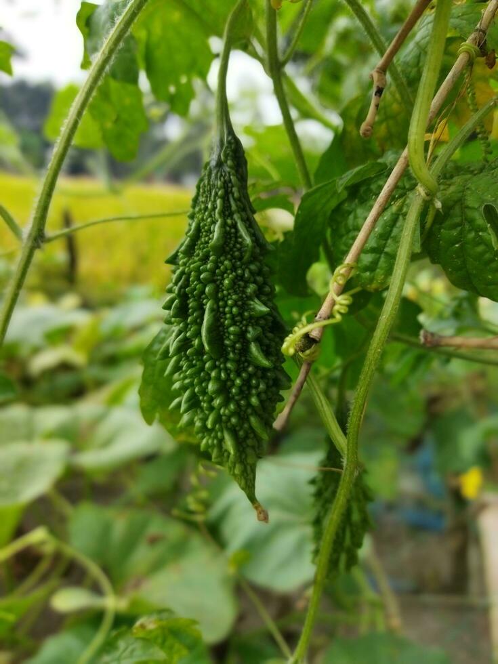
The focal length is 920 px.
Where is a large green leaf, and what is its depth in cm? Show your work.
Pixel: (158, 564)
Edge pixels: (74, 511), (234, 612)
Span in pixels = √((234 − 74)² + (612 − 511)²) = 189 px
Actual span ≈ 15.1 cm
Distance = focal length × actual span / span in pixels = 920 × 15.1 / 189 = 73.5 cm
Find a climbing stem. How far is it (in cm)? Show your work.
Pixel: (368, 376)
Edge pixels: (291, 660), (494, 99)
Span in pixels = √((494 − 291)² + (660 − 99)²) = 597 px
Actual span ≈ 18.9 cm
Distance = focal length × actual span / span in pixels = 920 × 18.9 / 597 = 29.1 cm
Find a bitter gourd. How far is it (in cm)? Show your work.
Pixel: (223, 322)
Edge pixels: (221, 133), (261, 517)
Span in pixels = √((261 − 221)² + (517 − 133)²) = 386 px
Actual span ≈ 12.4 cm
Distance = focal length × actual span / span in pixels = 920 × 12.4 / 386 = 29.6 cm
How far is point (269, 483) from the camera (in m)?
0.672
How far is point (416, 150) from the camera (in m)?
0.288
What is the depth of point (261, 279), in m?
0.297
